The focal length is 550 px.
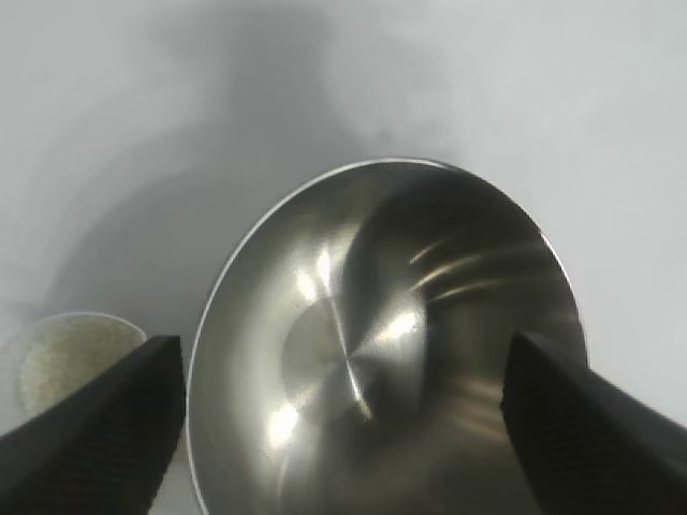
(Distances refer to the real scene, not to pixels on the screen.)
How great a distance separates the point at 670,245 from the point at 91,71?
1.420 feet

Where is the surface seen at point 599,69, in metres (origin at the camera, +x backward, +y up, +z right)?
(-0.454, 0.142, 0.202)

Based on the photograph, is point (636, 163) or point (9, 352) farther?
point (636, 163)

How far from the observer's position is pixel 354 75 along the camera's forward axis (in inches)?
14.63

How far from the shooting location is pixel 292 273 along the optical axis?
1.065 ft

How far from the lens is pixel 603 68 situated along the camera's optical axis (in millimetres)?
456

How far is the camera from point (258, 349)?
314 mm

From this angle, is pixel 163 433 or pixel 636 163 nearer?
pixel 163 433

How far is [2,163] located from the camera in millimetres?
287

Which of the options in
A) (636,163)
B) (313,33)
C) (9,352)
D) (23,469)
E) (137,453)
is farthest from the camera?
(636,163)

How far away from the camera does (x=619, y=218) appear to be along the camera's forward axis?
0.43 m

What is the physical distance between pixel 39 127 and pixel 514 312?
10.84 inches

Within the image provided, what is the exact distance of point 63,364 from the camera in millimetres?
287

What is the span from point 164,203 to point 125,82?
7.1 centimetres

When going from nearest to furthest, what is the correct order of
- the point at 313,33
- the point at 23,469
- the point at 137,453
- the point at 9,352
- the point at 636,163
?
the point at 23,469
the point at 137,453
the point at 9,352
the point at 313,33
the point at 636,163

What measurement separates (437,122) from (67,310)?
26.2 centimetres

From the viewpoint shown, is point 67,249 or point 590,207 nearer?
point 67,249

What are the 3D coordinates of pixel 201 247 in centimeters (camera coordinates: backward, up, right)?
(-32.2, -0.2, -8.6)

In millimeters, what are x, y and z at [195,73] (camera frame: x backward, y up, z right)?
(-330, 101, -91)

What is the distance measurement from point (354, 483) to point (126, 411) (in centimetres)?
25.0

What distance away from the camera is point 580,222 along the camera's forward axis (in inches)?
16.52

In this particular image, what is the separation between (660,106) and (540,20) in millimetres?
131

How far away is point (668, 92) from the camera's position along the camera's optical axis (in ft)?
1.57
